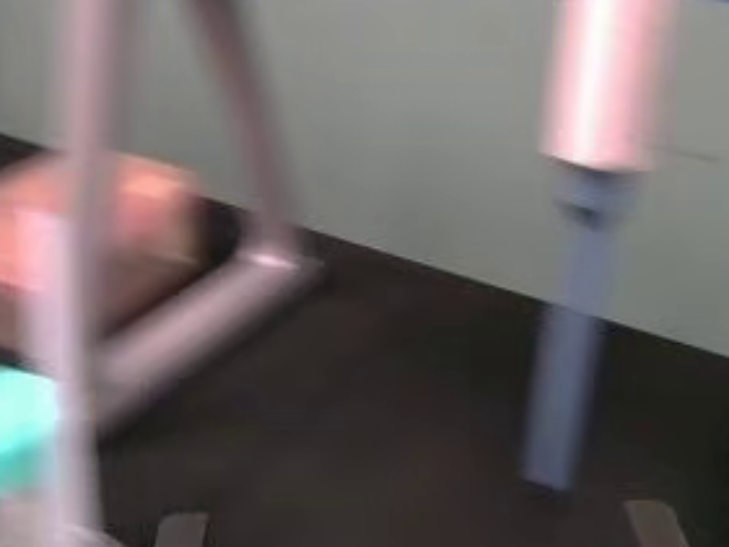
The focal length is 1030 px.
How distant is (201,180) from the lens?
1.053 meters

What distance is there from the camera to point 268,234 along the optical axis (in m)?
0.520

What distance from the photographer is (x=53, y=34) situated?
3.564 ft

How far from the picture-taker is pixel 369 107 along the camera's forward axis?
881 mm

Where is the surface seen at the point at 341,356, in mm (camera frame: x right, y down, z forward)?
(-11, 38, 483)

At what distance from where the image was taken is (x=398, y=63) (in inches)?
33.03

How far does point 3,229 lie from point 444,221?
47.1 centimetres

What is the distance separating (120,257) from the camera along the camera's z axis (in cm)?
50.4

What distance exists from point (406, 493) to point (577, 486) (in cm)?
6.6

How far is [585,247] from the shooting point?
284 millimetres

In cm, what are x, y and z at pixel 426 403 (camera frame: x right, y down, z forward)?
(2.7, 5.5, 45.1)

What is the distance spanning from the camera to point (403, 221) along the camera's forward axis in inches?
36.35

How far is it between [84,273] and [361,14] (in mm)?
497

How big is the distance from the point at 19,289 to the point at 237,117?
0.125 m

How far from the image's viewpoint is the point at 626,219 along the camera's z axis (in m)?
0.780

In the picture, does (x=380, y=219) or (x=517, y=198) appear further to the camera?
(x=380, y=219)

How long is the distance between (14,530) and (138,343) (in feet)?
0.711

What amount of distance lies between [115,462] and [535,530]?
170 mm

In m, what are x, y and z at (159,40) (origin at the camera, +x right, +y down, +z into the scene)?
(-0.203, -0.232, 0.993)

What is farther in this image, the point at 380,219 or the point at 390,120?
the point at 380,219
